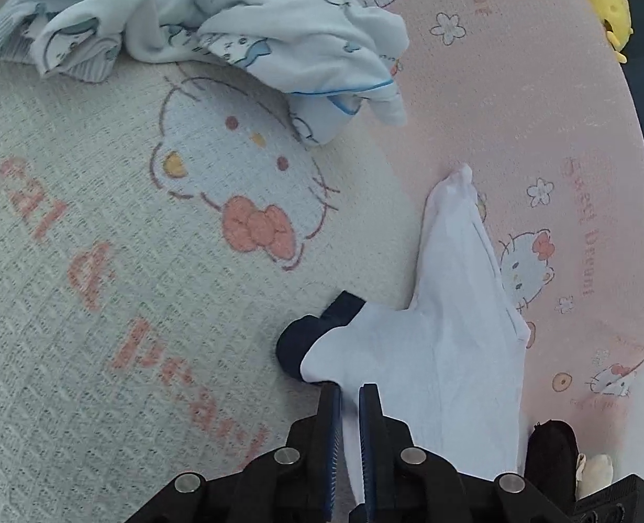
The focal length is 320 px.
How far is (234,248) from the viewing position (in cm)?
15.8

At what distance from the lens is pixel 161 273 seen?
0.125 meters

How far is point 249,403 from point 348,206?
16.4cm

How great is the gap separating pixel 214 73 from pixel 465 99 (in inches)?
16.41

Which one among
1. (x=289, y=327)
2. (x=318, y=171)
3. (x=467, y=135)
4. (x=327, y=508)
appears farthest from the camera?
(x=467, y=135)

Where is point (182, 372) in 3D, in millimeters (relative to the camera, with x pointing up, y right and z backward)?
(-43, -57, -117)

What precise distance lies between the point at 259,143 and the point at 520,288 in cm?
61.0

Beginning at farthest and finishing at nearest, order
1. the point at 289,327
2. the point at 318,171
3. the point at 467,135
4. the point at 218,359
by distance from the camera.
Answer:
the point at 467,135, the point at 318,171, the point at 289,327, the point at 218,359

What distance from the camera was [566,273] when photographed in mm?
550

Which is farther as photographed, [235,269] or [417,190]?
[417,190]

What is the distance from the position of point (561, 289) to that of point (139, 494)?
2.553 ft

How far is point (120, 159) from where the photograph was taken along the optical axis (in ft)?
0.404

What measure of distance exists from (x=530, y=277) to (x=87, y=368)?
2.311 feet

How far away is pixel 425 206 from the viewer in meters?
0.368

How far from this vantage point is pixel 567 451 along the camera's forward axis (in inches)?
15.71

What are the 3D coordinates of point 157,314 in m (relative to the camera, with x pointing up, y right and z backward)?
(-0.019, -0.067, -0.117)

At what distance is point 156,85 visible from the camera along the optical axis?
147 millimetres

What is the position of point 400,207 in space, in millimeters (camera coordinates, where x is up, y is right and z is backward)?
(56, 78, -316)

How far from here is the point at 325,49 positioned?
0.522 ft

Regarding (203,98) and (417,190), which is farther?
(417,190)

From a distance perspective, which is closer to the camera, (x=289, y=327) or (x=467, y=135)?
(x=289, y=327)

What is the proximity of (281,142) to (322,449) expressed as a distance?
7.46 inches

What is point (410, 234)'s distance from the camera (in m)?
0.313
